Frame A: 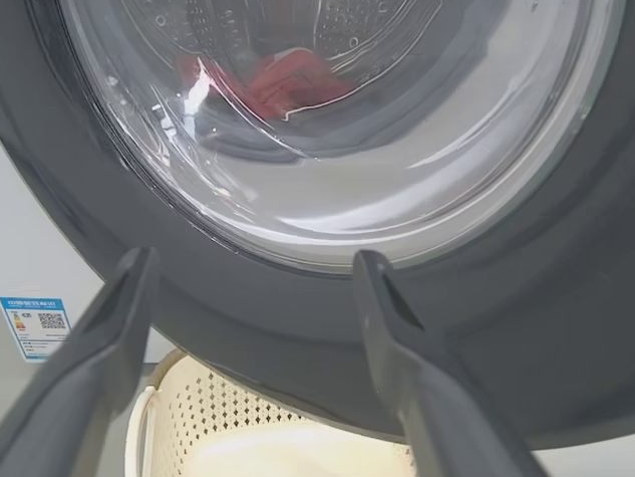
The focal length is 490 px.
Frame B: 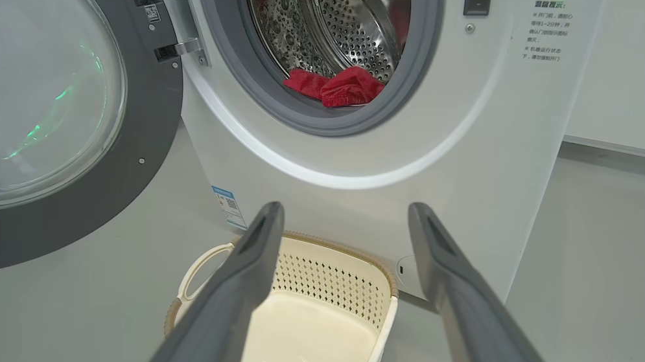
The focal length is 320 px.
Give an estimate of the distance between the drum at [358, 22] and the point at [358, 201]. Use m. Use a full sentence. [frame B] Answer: As the crow flies, the drum at [358, 22] to the point at [358, 201] is 0.44m.
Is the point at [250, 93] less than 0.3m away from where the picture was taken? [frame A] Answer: No
